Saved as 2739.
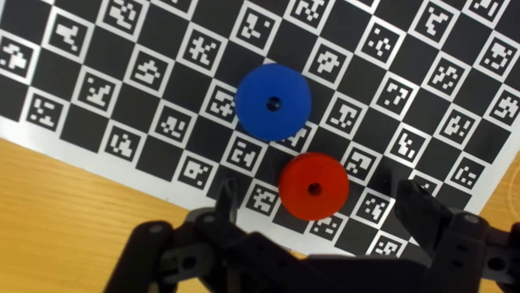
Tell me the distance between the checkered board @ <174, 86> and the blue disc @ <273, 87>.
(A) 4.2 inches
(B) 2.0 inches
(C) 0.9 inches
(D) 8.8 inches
(B)
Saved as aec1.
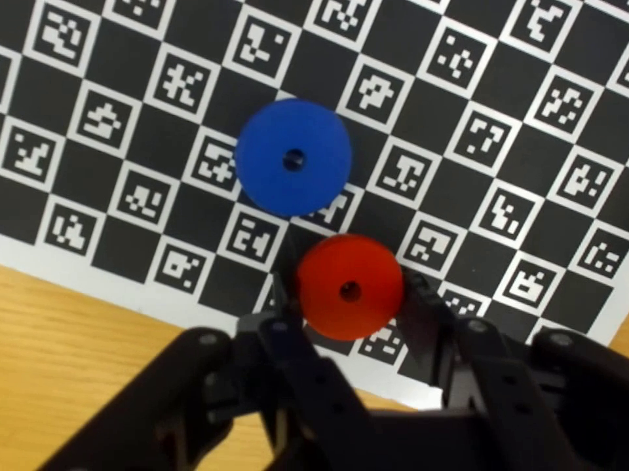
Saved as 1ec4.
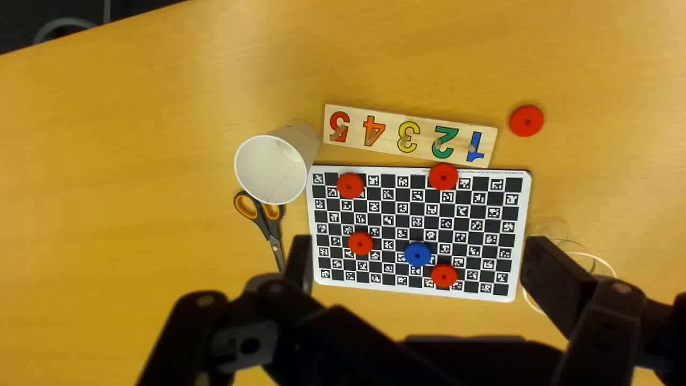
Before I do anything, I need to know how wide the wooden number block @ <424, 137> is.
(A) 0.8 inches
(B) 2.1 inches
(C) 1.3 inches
(B)
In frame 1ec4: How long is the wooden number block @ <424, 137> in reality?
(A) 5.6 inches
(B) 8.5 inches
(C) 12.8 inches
(B)
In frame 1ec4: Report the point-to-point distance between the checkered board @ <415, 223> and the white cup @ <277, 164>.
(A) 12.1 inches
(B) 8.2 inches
(B)
